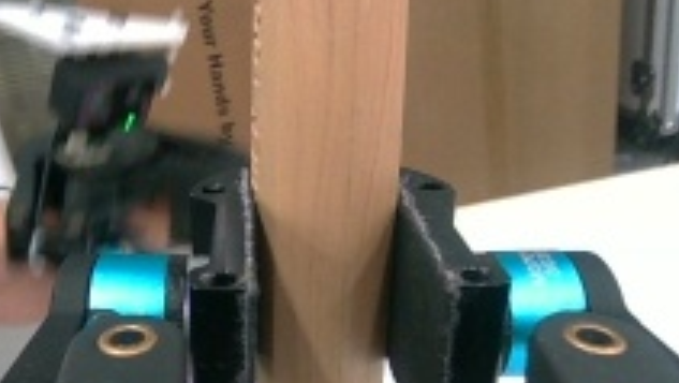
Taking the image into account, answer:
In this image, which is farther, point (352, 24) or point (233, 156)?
point (233, 156)

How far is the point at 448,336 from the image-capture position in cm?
7.9

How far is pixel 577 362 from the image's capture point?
0.068 meters

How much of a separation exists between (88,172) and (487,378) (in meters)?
0.243

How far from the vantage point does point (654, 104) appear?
2.147m

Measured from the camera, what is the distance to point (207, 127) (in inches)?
74.60

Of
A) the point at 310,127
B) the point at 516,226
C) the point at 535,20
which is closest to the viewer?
the point at 310,127

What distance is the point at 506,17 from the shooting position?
1922 millimetres

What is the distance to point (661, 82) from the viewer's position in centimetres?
210.6

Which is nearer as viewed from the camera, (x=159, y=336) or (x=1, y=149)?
(x=159, y=336)

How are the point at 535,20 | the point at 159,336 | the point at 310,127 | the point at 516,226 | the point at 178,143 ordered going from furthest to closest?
the point at 535,20 > the point at 516,226 > the point at 178,143 > the point at 310,127 > the point at 159,336

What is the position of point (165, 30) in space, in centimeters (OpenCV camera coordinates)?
(-7.5, -6.9, 29.5)

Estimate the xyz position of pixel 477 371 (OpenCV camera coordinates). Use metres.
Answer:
(0.015, 0.020, 0.080)

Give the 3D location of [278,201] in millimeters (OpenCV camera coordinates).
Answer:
(-8, 1, 90)

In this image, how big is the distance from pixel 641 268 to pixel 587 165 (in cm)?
175.0

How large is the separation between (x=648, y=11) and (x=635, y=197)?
5.500 feet

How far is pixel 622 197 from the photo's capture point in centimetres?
61.4

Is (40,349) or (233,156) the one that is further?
(233,156)

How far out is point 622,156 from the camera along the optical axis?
2.295m

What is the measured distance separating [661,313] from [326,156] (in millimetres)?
428

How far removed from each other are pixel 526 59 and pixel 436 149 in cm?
33.8

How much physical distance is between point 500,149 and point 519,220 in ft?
4.929

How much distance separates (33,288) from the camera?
1.177 ft
